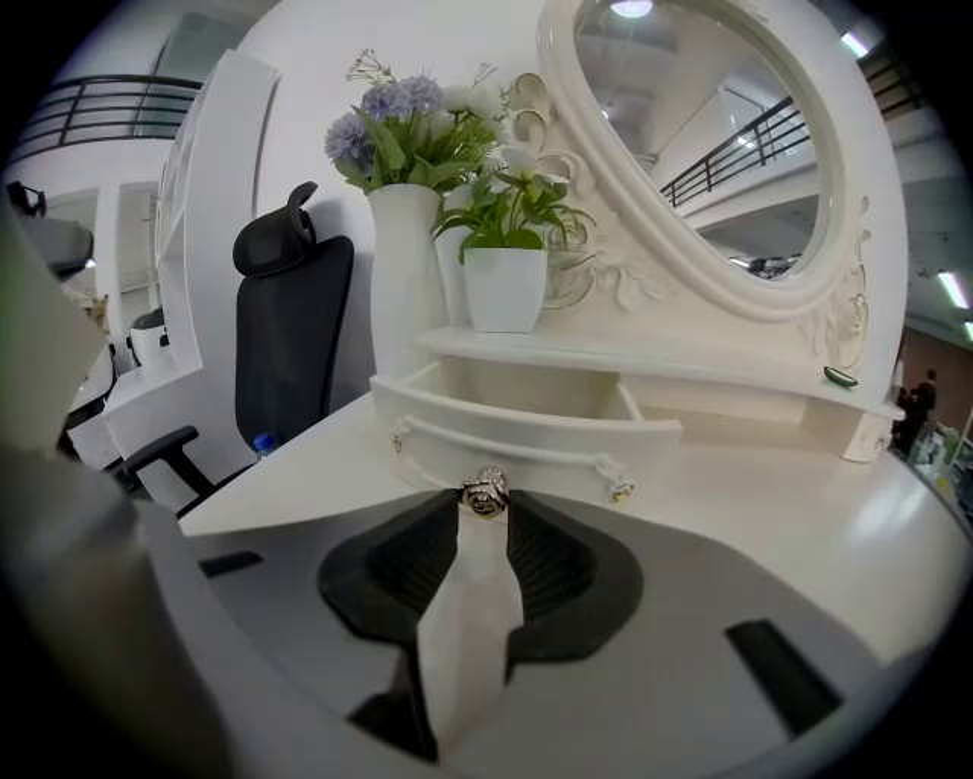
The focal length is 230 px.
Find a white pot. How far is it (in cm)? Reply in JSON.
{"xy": [505, 280], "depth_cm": 16.9}
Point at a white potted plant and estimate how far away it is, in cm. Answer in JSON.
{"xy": [508, 195], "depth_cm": 14.6}
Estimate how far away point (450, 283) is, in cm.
23.3
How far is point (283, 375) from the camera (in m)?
0.39
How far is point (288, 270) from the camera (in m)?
0.39
